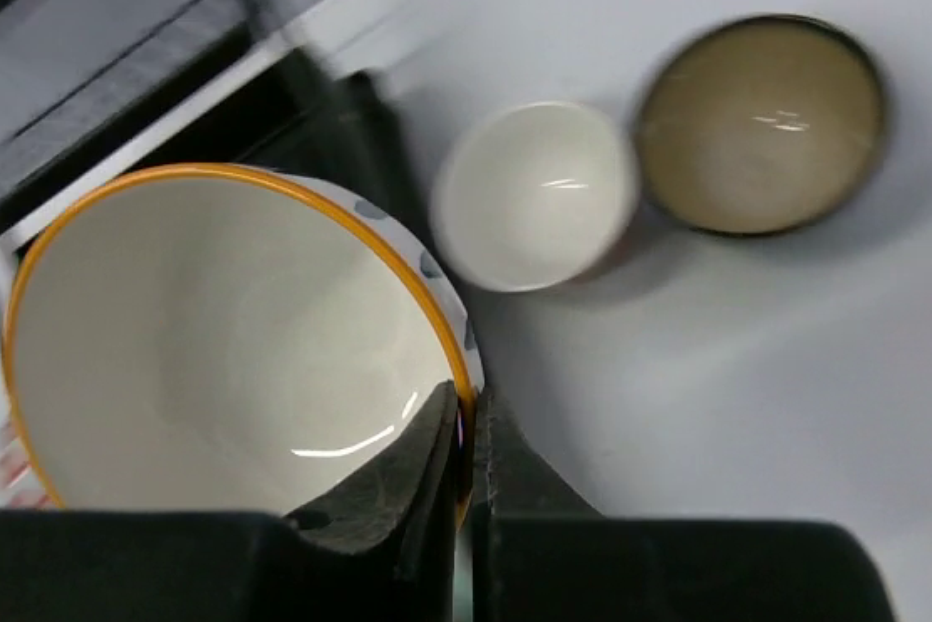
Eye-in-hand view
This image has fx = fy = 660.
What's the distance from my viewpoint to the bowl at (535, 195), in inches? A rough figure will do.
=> The camera is 16 inches from the bowl at (535, 195).
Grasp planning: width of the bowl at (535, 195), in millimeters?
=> Close to 122 millimeters.
